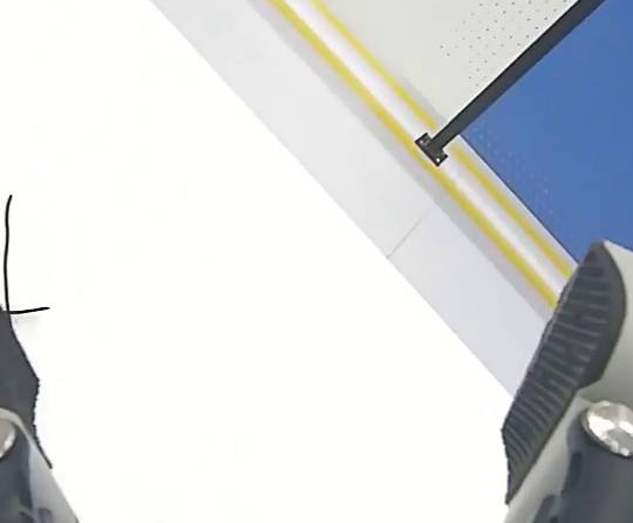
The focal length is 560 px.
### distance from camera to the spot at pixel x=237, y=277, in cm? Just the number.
48.1

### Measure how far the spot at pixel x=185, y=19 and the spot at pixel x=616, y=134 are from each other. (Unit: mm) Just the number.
1295

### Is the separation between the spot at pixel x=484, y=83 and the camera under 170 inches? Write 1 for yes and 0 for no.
1

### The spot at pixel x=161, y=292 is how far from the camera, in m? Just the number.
0.432

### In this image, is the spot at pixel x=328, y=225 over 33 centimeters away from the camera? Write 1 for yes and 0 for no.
1

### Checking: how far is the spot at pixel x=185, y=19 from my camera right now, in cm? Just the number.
148.7

